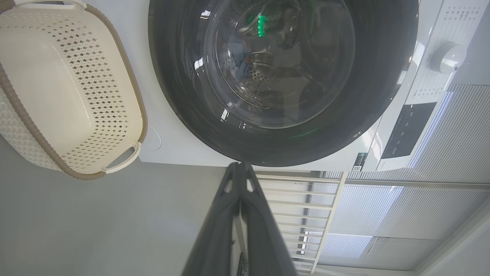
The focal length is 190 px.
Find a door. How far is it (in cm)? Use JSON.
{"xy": [183, 115], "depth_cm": 40.7}
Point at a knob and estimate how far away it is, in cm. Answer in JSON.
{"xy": [446, 58], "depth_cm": 30.3}
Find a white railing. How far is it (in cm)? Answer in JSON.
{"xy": [306, 207], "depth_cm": 149.6}
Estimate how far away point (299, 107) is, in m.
0.427
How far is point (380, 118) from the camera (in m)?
0.390
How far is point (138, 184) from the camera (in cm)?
60.7
